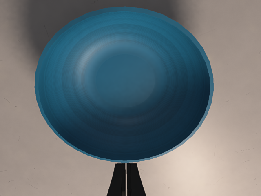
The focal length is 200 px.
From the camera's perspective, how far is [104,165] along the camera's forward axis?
0.276m

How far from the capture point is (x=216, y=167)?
280 millimetres

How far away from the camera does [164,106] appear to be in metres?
0.216

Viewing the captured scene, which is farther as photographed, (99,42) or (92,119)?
(92,119)

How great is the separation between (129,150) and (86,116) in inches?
2.37

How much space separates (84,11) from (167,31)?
0.075 m

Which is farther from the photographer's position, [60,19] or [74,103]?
[74,103]

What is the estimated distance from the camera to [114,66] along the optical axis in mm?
197

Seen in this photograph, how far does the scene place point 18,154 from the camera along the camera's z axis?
0.264 m

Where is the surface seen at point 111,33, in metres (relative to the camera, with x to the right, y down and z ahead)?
(-0.017, -0.056, 0.175)

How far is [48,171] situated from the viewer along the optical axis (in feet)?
0.922

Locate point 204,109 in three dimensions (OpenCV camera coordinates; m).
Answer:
(0.067, 0.011, 0.181)

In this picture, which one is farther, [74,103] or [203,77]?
[74,103]

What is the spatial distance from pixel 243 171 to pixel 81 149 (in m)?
0.232

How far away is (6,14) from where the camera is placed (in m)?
0.176

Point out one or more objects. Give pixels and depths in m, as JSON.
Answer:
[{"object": "bowl", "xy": [124, 84], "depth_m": 0.208}]

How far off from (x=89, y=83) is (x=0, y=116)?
116 millimetres

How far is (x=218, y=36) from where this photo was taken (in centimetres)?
18.7
